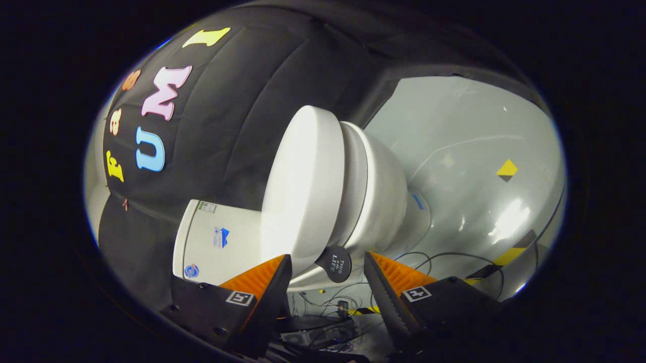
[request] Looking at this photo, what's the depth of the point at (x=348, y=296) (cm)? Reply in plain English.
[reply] Looks like 56.4 cm.
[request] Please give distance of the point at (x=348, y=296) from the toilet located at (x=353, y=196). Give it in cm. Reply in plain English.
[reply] About 65.2 cm.
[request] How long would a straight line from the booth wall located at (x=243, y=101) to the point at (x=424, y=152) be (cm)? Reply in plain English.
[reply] I get 77.8 cm.
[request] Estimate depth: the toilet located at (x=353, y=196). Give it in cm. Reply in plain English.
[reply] 18.1 cm or so.
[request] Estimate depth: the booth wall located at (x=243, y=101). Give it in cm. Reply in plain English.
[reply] About 56.9 cm.
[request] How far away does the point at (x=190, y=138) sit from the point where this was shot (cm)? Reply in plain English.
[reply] The point at (x=190, y=138) sits about 57.7 cm away.
